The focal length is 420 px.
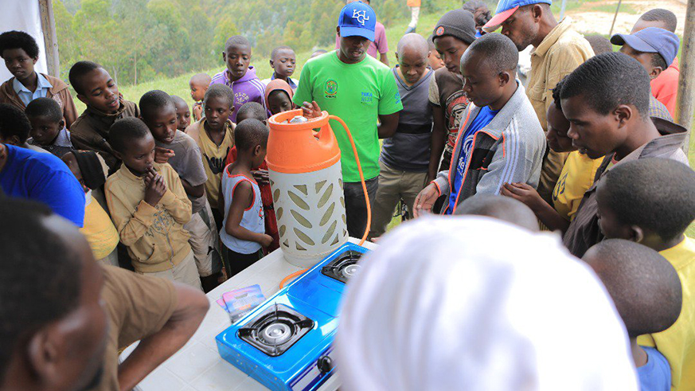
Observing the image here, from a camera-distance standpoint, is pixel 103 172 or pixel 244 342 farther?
pixel 103 172

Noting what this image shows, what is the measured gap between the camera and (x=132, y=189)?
8.06 ft

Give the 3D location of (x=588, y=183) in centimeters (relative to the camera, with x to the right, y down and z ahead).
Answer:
(110, -5, 194)

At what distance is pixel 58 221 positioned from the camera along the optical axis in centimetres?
83

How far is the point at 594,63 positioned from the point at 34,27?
5.36m

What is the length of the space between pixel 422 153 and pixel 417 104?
40cm

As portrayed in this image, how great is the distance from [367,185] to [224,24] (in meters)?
21.4

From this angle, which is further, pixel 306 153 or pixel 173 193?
pixel 173 193

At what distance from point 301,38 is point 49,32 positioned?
19.3m

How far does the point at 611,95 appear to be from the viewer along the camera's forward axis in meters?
1.60

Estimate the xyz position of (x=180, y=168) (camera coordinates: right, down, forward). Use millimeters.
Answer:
(-1145, -185, 2904)

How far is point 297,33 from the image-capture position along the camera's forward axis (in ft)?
78.0

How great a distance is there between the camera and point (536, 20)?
108 inches

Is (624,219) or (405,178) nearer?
(624,219)

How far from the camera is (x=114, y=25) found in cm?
1842

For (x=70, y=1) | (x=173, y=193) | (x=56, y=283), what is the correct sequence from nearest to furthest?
(x=56, y=283) → (x=173, y=193) → (x=70, y=1)

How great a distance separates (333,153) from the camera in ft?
6.46

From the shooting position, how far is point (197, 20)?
22.9 meters

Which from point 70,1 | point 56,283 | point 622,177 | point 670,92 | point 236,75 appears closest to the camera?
point 56,283

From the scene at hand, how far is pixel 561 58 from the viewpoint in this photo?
2.54 m

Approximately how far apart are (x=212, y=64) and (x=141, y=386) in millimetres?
19253

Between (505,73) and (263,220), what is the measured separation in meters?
1.68

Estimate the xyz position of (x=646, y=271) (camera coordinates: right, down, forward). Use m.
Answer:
(0.80, 0.20, 1.13)
